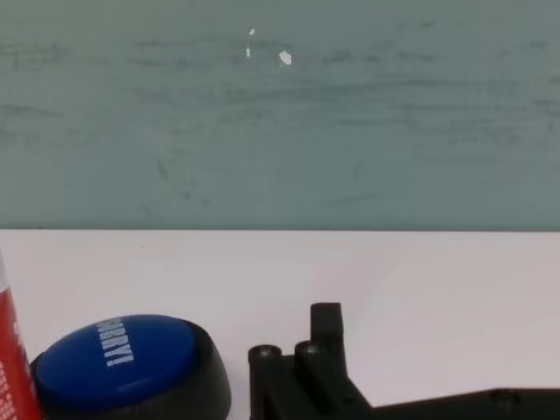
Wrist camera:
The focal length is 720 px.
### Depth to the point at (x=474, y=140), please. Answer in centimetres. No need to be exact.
46 cm

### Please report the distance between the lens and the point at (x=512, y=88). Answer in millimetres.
447 mm

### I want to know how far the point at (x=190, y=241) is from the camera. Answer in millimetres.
524 mm

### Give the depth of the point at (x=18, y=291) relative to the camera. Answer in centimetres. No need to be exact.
48 cm

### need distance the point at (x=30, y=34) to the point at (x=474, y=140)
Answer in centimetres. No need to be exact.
33 cm

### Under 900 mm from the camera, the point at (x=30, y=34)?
yes

